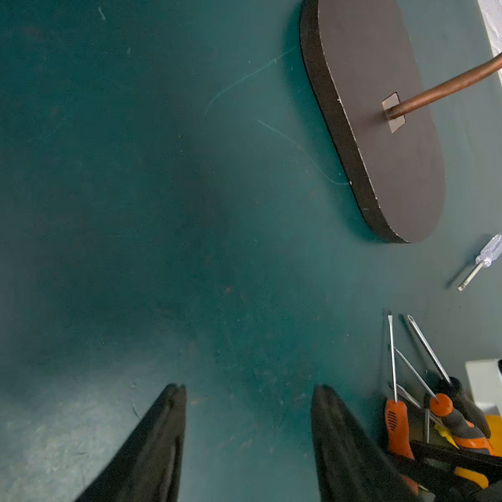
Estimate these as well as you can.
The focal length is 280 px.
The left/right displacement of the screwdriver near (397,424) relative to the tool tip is 0.125 m right.
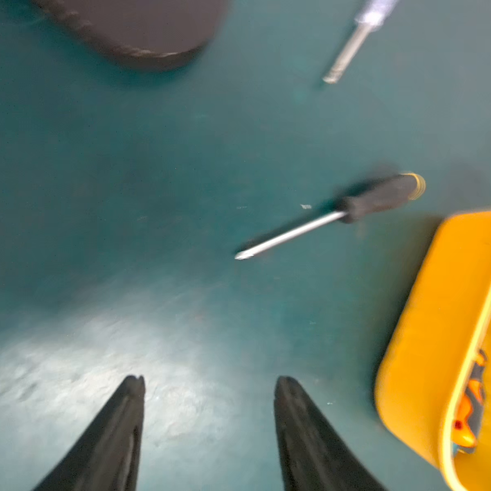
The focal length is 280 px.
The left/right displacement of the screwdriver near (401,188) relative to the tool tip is 0.173 m right.
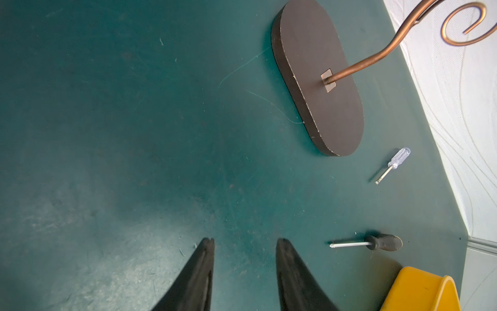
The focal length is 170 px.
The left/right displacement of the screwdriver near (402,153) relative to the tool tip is 0.328 m right.
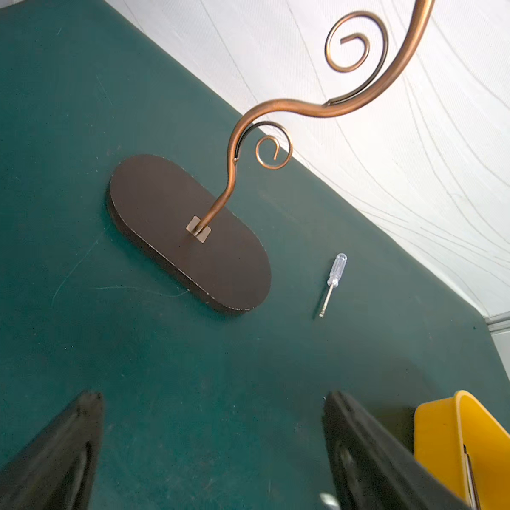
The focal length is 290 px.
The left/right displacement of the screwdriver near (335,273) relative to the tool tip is 0.190 m right.
